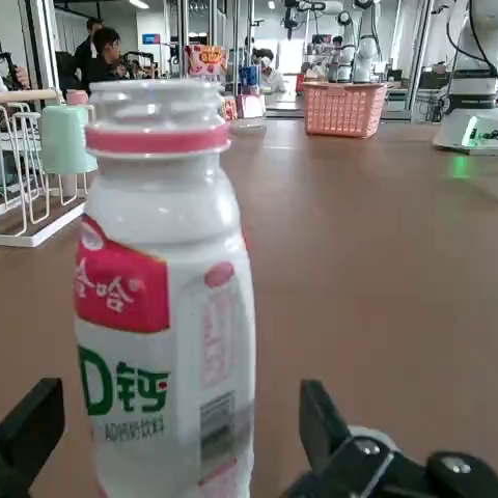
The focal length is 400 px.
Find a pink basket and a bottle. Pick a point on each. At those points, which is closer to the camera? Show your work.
Pink basket: at (339, 109), depth ≈ 137.1 cm
Bottle: at (164, 285), depth ≈ 10.9 cm
Comparison: 10.9 < 137.1
Closer: bottle
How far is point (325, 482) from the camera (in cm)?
8.8
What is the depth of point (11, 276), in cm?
43.5
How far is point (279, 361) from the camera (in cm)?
30.4
